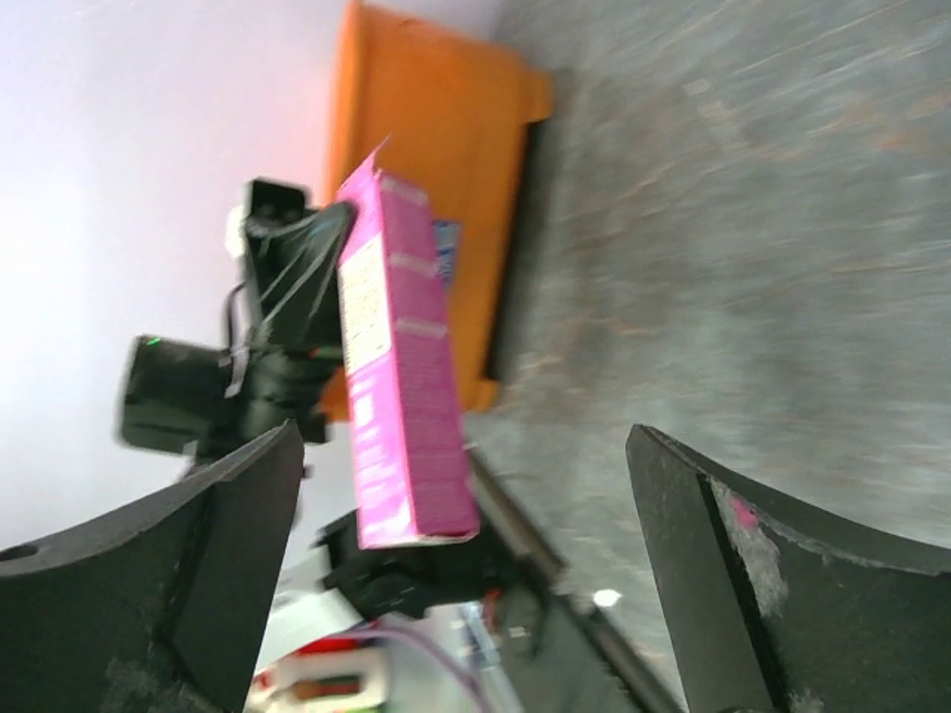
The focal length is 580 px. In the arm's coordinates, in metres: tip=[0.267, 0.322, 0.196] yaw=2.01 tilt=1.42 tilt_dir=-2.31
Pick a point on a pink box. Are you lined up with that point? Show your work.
Pink box: pixel (410, 461)
Spot straight below the gripper: (919, 460)
Gap right in the picture ≈ -0.076 m
Gap up in the picture ≈ 0.003 m
Picture right, in the arm's axes = (cos(yaw), sin(yaw)) = (cos(2.01), sin(2.01)) = (-0.425, 0.905)
Picture up, in the arm's axes = (-sin(yaw), cos(yaw)) = (-0.905, -0.425)
Move = gap right × picture right + gap up × picture up = -0.076 × (-0.425, 0.905) + 0.003 × (-0.905, -0.425) = (0.030, -0.070) m
Goal = tip + move = (0.267, 0.322) + (0.030, -0.070) = (0.297, 0.252) m
Distance to move = √(0.030² + (-0.070)²) = 0.076 m
Lined up (within 0.02 m)? 0.076 ≥ 0.02, so no
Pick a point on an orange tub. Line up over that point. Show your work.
Orange tub: pixel (453, 100)
Spot straight below the gripper: (919, 460)
Gap right in the picture ≈ -0.217 m
Gap up in the picture ≈ 0.298 m
Picture right, in the arm's axes = (cos(yaw), sin(yaw)) = (cos(2.01), sin(2.01)) = (-0.425, 0.905)
Picture up, in the arm's axes = (-sin(yaw), cos(yaw)) = (-0.905, -0.425)
Move = gap right × picture right + gap up × picture up = -0.217 × (-0.425, 0.905) + 0.298 × (-0.905, -0.425) = (-0.177, -0.323) m
Goal = tip + move = (0.267, 0.322) + (-0.177, -0.323) = (0.090, -0.001) m
Distance to move = √((-0.177)² + (-0.323)²) = 0.368 m
Lined up already (within 0.02 m)? 0.368 ≥ 0.02, so no
